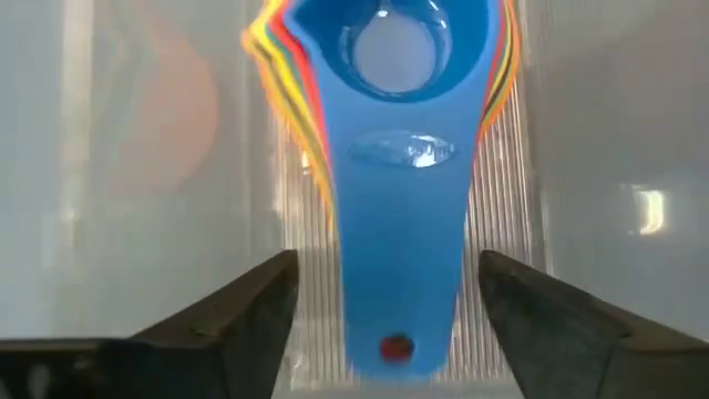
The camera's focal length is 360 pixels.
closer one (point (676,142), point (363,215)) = point (363,215)
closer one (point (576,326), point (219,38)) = point (576,326)
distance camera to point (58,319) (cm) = 16.3
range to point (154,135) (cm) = 16.9
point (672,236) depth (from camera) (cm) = 16.7
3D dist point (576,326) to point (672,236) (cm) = 14.9
